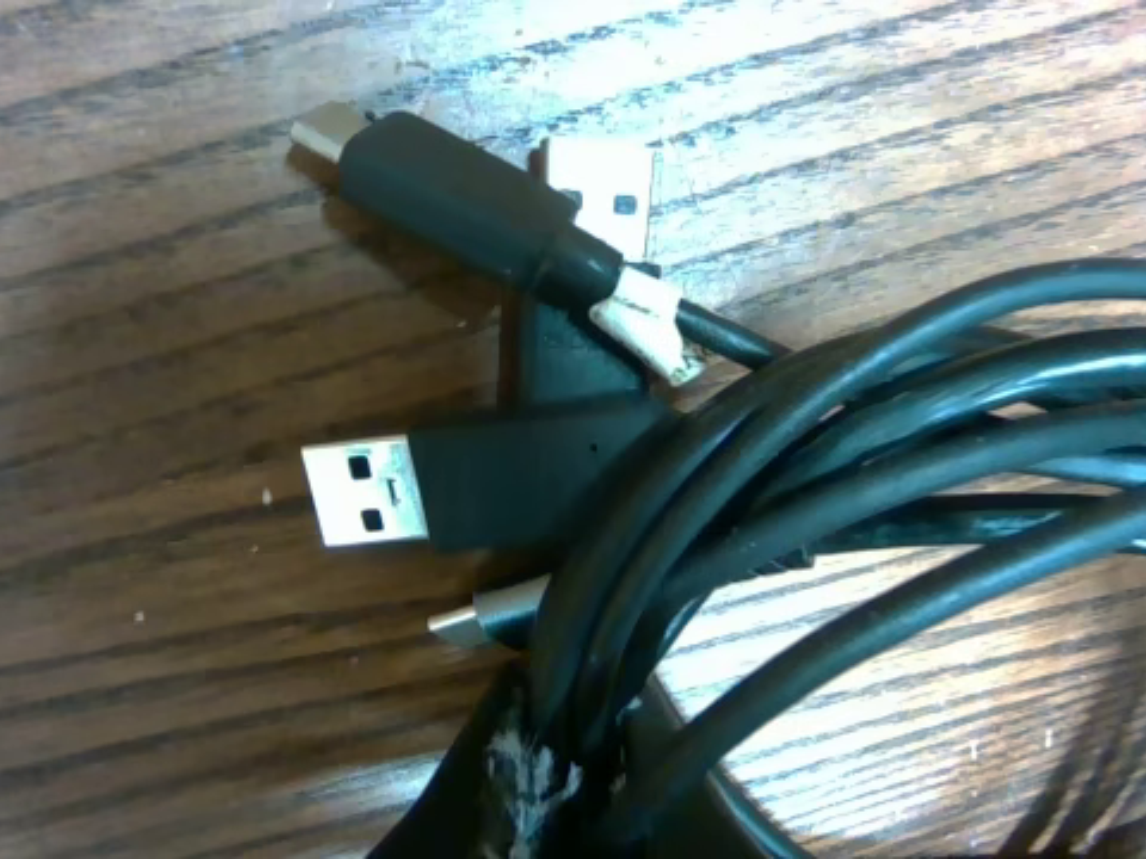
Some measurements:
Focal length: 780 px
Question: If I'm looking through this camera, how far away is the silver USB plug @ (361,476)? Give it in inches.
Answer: The depth of the silver USB plug @ (361,476) is 3.4 inches.

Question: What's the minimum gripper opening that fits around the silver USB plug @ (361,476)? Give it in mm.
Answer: The estimated width of the silver USB plug @ (361,476) is 11 millimeters.

